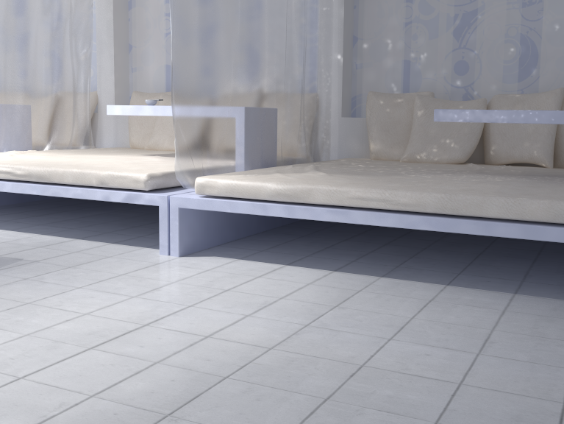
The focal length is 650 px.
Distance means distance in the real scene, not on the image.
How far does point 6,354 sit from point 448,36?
149 inches

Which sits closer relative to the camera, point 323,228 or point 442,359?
point 442,359

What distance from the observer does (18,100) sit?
16.8ft

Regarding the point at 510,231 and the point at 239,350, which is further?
the point at 510,231

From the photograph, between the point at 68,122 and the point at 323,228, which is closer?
the point at 323,228

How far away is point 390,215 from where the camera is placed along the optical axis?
8.88ft

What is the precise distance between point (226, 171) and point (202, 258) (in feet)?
2.21

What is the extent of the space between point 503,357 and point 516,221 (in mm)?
803

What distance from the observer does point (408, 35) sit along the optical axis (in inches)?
189

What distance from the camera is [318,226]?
4.20 meters

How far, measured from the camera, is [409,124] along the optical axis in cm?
459

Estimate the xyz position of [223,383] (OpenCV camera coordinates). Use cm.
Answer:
(-15, 45, 172)

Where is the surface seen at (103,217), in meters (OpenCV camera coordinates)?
(-1.20, 0.04, 4.46)

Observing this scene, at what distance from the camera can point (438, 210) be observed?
2.62m

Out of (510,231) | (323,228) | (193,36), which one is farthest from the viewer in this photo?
(323,228)

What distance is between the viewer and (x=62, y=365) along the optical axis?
1842 millimetres

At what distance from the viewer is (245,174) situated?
132 inches

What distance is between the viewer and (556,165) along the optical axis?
163 inches

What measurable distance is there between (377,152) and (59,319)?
9.50ft

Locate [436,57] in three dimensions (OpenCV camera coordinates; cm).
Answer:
(114, -114, 472)

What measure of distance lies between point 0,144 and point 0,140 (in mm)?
33

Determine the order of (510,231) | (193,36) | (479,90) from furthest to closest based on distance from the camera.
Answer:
1. (479,90)
2. (193,36)
3. (510,231)

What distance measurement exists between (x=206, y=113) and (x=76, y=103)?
268 centimetres
